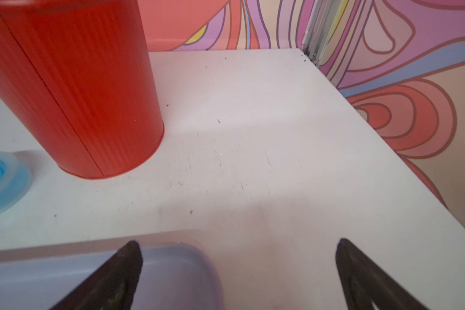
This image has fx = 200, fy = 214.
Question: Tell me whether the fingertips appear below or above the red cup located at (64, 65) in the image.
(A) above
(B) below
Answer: B

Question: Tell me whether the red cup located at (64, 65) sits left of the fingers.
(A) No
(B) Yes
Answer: B

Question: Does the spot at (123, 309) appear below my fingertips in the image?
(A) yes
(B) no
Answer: A

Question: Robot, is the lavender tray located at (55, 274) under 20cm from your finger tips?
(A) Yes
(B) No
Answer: A

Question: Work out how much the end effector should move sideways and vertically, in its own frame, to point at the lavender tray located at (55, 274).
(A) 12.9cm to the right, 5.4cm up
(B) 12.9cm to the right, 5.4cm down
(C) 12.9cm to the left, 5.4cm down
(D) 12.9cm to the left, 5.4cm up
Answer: C

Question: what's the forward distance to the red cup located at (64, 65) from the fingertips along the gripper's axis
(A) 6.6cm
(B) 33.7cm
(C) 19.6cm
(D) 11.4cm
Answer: A

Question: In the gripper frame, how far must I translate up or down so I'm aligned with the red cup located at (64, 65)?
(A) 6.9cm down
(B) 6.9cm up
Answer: B

